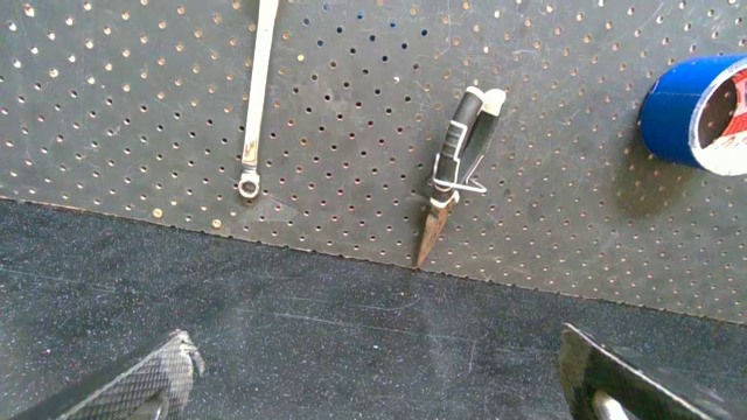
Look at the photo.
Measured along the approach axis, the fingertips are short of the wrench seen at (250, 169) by 23.0 centimeters.
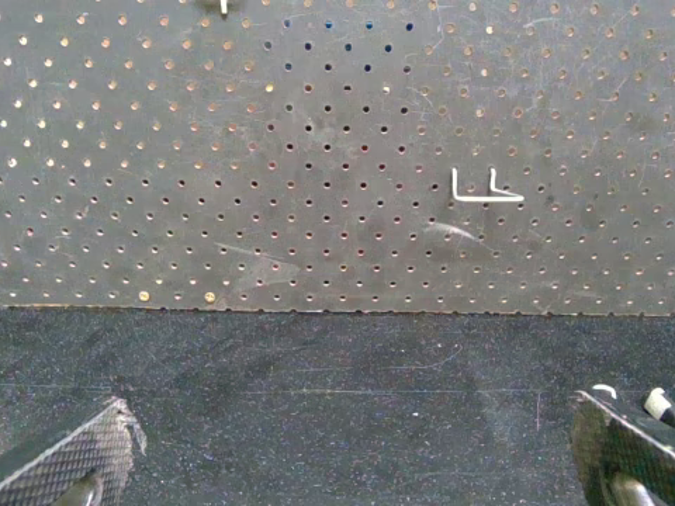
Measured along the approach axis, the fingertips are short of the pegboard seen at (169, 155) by 23.8 centimeters.
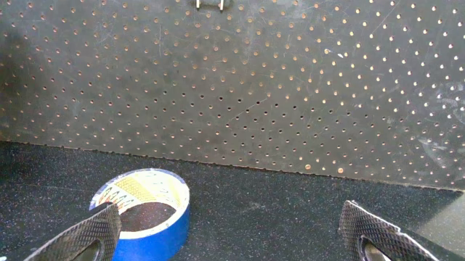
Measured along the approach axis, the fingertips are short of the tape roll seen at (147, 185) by 13.3 centimeters.
